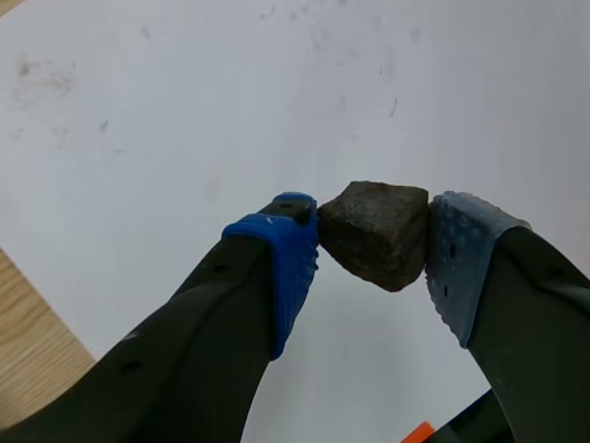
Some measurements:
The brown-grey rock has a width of 0.03 meters.
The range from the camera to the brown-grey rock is 0.12 meters.
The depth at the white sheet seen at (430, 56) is 0.19 meters.
